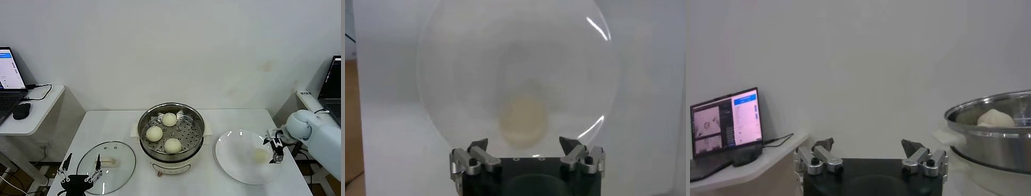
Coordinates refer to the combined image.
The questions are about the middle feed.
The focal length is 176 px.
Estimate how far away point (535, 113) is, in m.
0.294
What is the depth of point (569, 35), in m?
0.289
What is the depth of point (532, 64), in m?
0.284
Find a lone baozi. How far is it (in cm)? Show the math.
Position in the image: (524, 119)
Edges: (523, 96), (523, 147)
Size in pixels = 147 − 96 = 51 px
Real size ≈ 8.6 cm
Distance = focal length × real size / size in pixels = 176 × 8.6 / 51 = 29.7 cm
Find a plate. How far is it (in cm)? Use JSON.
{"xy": [452, 80], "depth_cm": 26.1}
